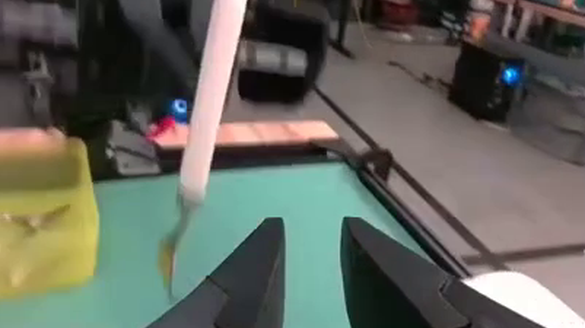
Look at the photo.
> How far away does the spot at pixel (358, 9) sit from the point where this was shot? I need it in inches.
201.0 in
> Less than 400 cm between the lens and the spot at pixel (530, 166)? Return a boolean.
true
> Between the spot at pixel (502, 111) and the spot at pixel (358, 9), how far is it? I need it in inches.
87.3 in
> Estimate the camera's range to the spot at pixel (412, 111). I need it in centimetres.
351.7 cm
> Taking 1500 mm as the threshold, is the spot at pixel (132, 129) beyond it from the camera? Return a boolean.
false
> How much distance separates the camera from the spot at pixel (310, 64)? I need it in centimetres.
27.7 cm
